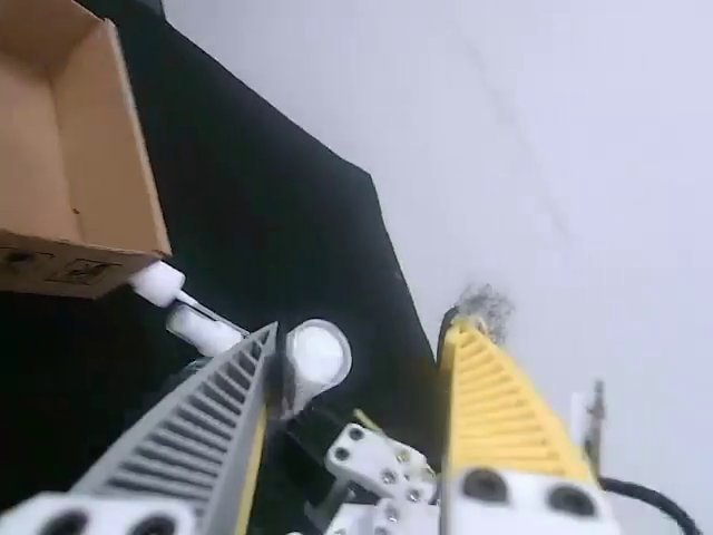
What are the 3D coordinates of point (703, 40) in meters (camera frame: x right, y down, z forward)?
(0.460, -0.282, 0.644)

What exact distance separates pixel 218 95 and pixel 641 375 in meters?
0.63

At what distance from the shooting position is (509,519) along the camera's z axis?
2.83 inches

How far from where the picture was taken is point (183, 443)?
8.6 cm

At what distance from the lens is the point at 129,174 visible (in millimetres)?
271

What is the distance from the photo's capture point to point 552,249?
2.365ft

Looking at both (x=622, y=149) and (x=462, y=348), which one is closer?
(x=462, y=348)

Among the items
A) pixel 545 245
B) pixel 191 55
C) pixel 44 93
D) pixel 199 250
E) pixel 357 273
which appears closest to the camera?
pixel 44 93

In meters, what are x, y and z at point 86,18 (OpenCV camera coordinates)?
(-0.152, -0.142, 0.299)

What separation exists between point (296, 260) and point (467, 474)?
0.42 m

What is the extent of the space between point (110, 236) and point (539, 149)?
63.4 centimetres

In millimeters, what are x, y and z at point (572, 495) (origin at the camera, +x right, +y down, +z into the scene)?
(34, 35, 77)

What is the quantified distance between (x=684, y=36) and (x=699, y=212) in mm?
230

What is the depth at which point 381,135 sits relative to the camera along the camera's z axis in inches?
33.37

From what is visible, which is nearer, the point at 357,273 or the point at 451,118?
the point at 357,273

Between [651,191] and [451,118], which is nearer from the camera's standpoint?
[651,191]

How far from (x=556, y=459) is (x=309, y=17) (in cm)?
97.1

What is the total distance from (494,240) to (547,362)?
0.19 metres

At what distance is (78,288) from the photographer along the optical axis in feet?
0.82

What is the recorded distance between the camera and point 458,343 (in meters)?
0.12

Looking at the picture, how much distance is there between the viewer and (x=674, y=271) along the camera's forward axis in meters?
0.65

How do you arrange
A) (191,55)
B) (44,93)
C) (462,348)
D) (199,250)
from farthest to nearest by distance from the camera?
(191,55)
(199,250)
(44,93)
(462,348)

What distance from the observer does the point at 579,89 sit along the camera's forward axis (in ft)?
2.33
